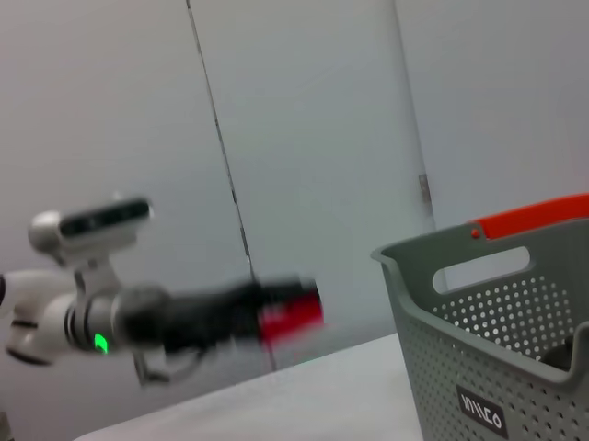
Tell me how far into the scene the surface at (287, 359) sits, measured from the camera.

Depth: 90 cm.

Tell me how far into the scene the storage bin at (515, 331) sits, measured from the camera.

Depth: 57 cm.

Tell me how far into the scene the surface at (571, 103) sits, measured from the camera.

Depth: 59 cm.

